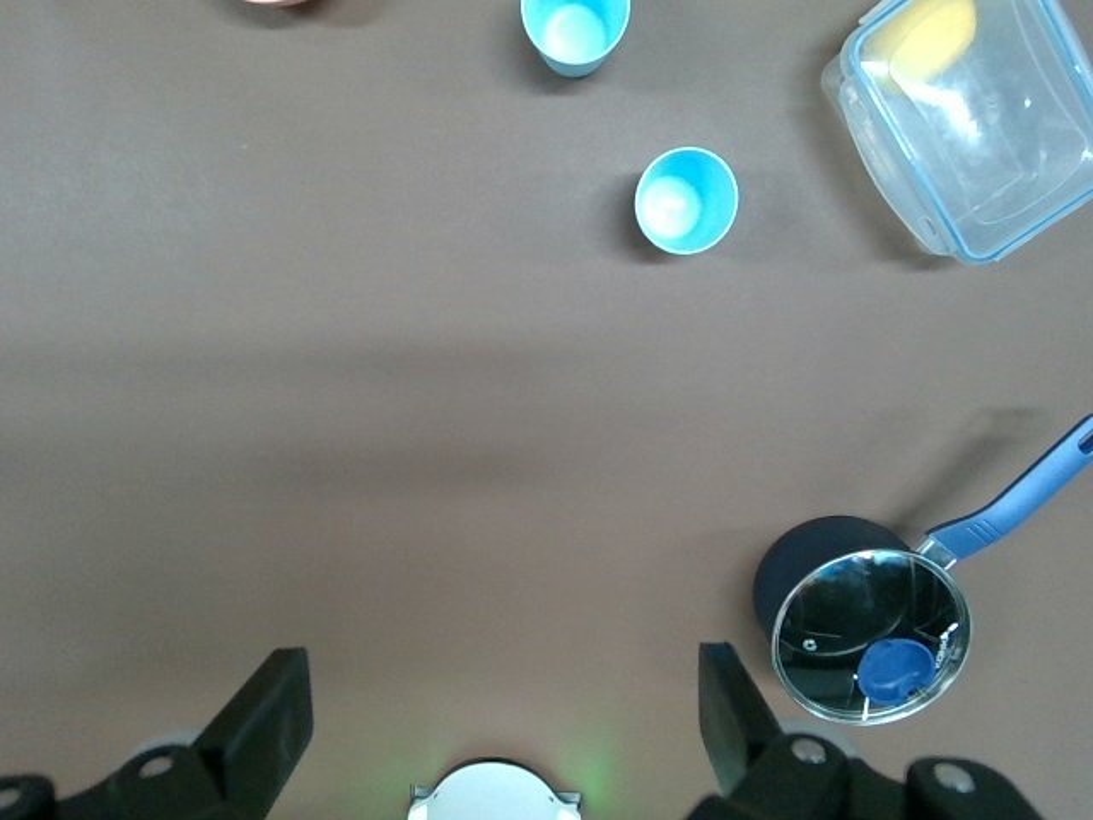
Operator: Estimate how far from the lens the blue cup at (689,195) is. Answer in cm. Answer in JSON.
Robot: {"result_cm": 55.3}
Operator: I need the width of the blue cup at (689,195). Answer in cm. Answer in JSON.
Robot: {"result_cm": 8.4}
